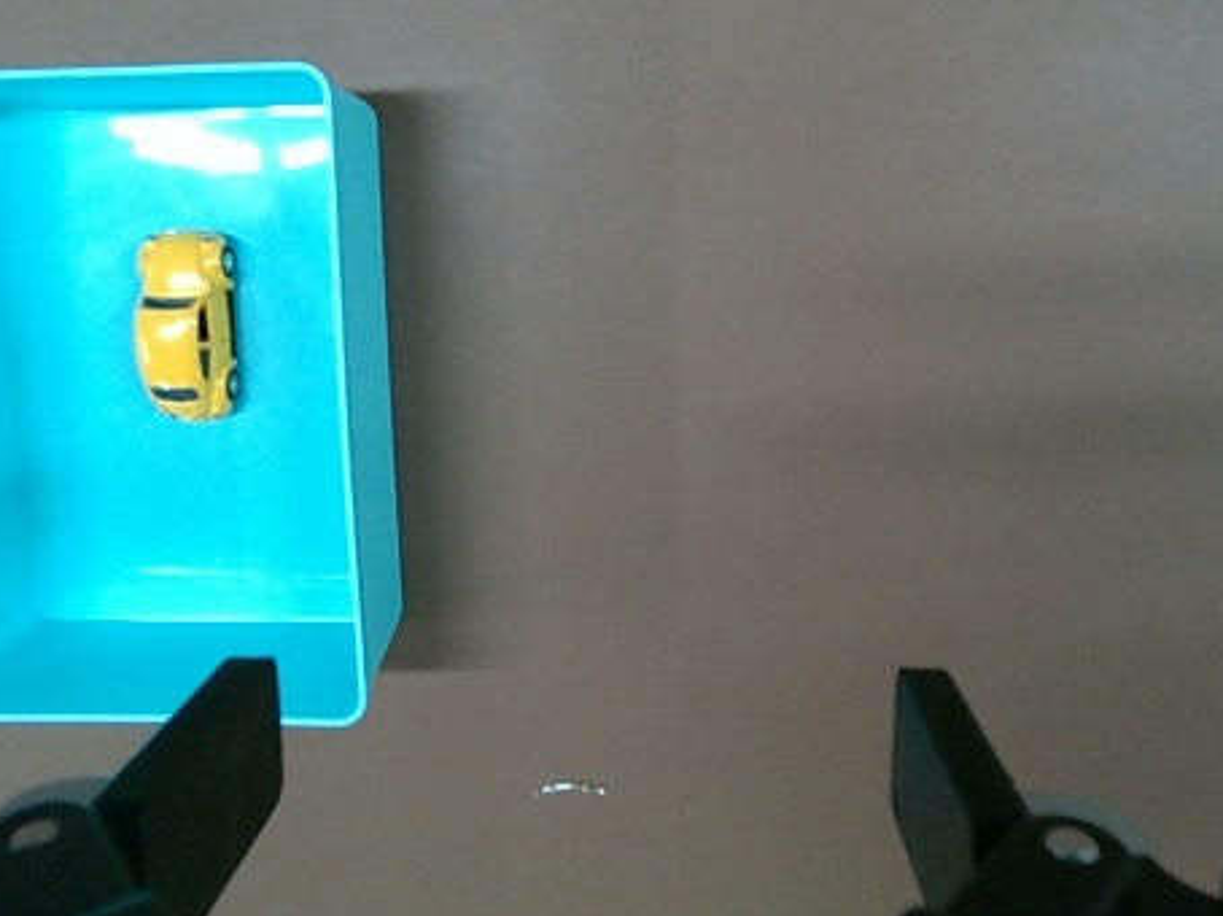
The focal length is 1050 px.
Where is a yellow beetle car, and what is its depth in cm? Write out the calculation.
Position in the image: (189, 362)
Opposite edges: (187, 233), (187, 418)
Span in pixels = 418 - 233 = 185 px
Actual span: about 10.2 cm
Depth = focal length * actual span / span in pixels = 1050 * 10.2 / 185 = 57.9 cm
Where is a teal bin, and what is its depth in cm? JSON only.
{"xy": [87, 548], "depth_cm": 61.7}
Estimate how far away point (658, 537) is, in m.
0.602
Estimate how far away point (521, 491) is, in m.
0.601
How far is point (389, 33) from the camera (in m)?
0.566
